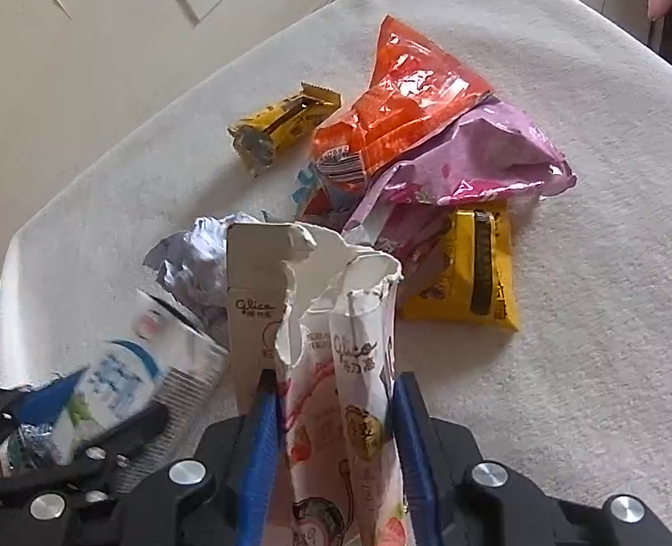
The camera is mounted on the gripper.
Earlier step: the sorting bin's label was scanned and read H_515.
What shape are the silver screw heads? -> Round
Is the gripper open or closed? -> The gripper is partly open, with its fingers on either side of something.
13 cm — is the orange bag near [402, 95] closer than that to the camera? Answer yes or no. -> no
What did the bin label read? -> H_515
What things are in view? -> Wrappers, torn carton, crumpled paper, white cloth, gripper
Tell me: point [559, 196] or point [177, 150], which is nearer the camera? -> Point [559, 196] is the nearer one.
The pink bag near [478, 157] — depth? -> Its depth is about 20.4 cm.
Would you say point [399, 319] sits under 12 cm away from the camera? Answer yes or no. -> no
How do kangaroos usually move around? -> Kangaroos usually move by hopping on their strong hind legs.
